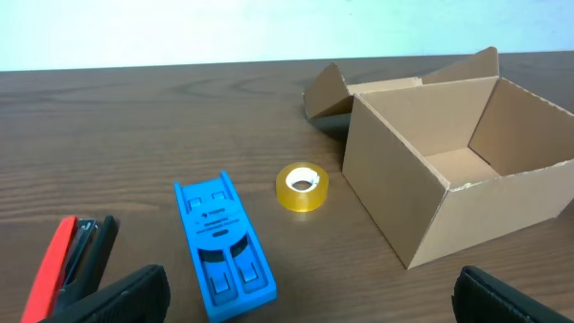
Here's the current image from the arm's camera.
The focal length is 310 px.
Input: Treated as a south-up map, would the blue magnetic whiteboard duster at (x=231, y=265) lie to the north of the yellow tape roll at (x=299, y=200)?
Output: yes
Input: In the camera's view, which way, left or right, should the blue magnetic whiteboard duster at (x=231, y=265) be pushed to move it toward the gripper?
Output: right
